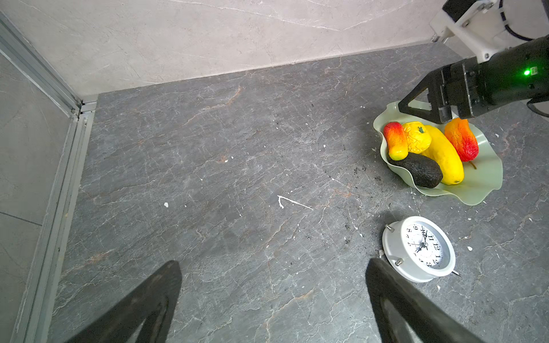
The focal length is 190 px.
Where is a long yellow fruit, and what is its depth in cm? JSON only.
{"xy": [441, 151], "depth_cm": 37.5}
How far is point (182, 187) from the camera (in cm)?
36.2
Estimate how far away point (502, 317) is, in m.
0.283
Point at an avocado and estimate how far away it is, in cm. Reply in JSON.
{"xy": [424, 168], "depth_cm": 35.9}
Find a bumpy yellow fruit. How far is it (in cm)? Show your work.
Pixel: (418, 137)
Endpoints: (414, 121), (421, 152)
Size in the image = sqrt((421 - 414)^2 + (152 - 121)^2) = 32 px
Actual size: about 6.1 cm
Distance = focal length * actual size / size in the image = 190 * 6.1 / 32 = 36.2 cm
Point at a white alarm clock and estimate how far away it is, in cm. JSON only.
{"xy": [418, 249], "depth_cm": 28.9}
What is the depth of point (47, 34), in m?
0.380
